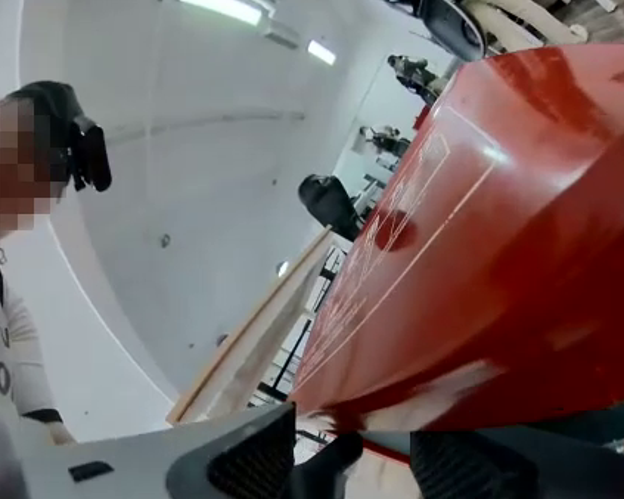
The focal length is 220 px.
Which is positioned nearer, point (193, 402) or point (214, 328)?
point (193, 402)

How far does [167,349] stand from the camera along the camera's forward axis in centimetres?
408.7

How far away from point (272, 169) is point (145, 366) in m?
4.727

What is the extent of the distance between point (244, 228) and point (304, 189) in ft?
13.515

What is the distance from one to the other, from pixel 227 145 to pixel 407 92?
4000mm

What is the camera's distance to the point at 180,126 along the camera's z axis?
2.840m

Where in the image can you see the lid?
(589, 239)

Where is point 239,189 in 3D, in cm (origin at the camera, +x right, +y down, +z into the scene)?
(-151.5, -126.9, 475.2)

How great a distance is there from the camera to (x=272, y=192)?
5862mm

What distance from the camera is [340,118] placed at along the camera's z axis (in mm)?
5556

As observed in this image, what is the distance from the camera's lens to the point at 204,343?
5.415 m

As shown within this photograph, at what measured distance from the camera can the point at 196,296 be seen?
181.91 inches

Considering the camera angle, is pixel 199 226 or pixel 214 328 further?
pixel 214 328

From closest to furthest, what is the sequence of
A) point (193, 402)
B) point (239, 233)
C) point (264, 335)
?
point (193, 402) < point (264, 335) < point (239, 233)

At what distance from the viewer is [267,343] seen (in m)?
0.775

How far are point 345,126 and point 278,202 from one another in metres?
2.674

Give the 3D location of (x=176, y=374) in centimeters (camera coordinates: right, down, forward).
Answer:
(-339.6, 279.6, 454.4)

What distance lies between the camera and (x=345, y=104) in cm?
528.7
